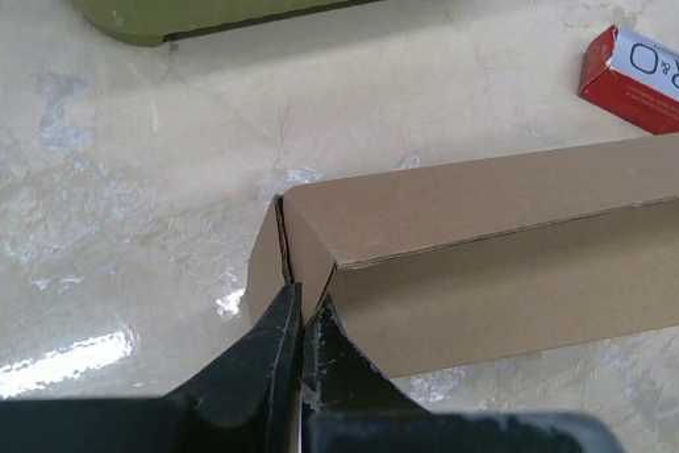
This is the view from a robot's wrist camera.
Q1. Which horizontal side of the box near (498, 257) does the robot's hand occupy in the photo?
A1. Left

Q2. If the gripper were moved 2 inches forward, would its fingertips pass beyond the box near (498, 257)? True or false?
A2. True

